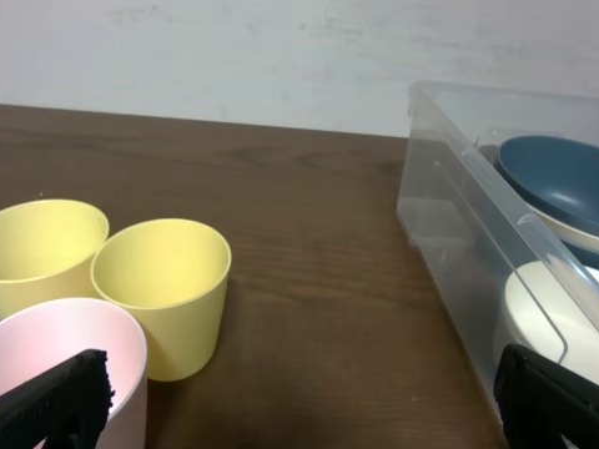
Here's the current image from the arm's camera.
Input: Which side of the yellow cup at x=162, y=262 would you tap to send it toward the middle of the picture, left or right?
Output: left
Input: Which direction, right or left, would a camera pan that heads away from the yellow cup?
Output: right
